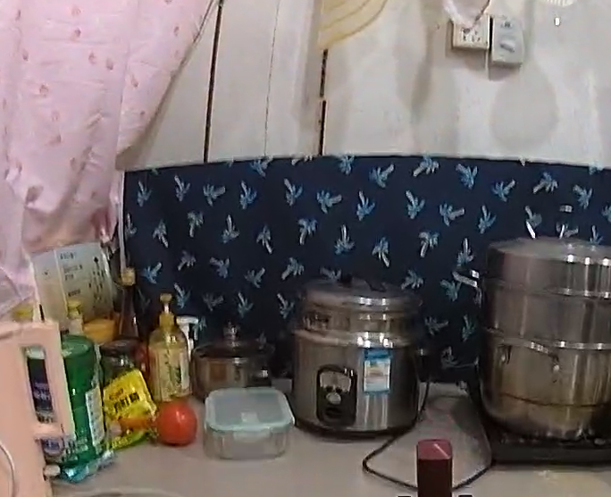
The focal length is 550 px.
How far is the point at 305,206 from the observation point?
4.003 ft

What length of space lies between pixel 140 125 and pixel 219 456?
2.560 feet

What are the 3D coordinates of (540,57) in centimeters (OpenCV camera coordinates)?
(54.8, -50.1, 122.9)

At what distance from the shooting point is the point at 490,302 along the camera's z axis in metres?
0.885

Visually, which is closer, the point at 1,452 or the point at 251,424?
the point at 1,452

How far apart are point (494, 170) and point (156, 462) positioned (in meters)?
0.890

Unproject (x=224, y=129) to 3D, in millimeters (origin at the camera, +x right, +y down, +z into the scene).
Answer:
(-208, -300, 1350)

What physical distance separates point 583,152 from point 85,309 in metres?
1.209

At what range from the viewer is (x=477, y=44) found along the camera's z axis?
121.8 centimetres

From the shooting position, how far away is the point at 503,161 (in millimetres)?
1139

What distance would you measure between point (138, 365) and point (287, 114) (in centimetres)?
67.2

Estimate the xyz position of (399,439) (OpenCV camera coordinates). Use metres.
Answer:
(0.166, 0.345, 0.943)

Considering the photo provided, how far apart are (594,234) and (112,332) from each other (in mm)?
1072

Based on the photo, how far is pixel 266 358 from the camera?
1.154 m

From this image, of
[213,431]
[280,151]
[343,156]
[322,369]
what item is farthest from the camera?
[280,151]

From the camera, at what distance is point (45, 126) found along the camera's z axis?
3.204ft

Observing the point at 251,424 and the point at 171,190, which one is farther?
the point at 171,190

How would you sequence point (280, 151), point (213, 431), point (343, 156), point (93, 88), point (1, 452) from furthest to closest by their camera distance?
1. point (280, 151)
2. point (343, 156)
3. point (93, 88)
4. point (213, 431)
5. point (1, 452)

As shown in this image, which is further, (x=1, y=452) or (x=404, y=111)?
(x=404, y=111)

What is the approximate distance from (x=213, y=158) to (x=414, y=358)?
0.720 metres

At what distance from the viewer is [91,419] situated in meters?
0.805

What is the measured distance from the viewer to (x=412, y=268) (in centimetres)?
118.9

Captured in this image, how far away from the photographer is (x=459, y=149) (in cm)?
126.6
